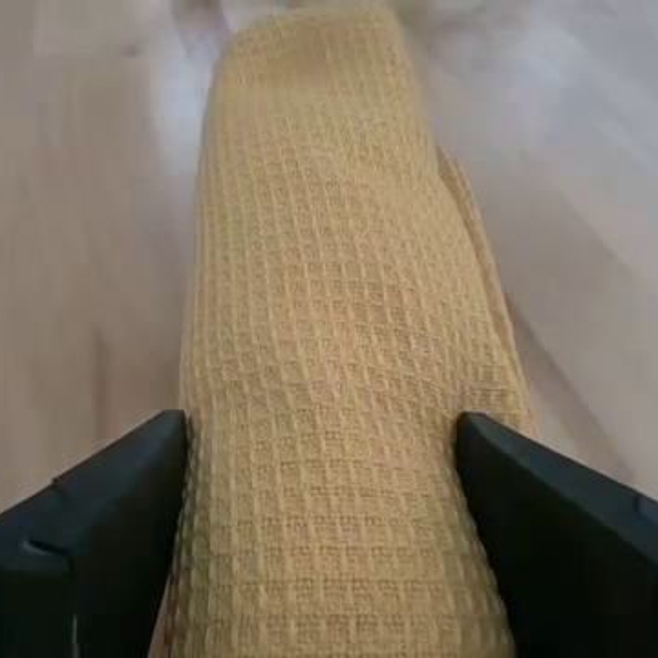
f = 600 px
To line up on the waffle cloth at <350, 346>, the camera view shows the gripper should go up.
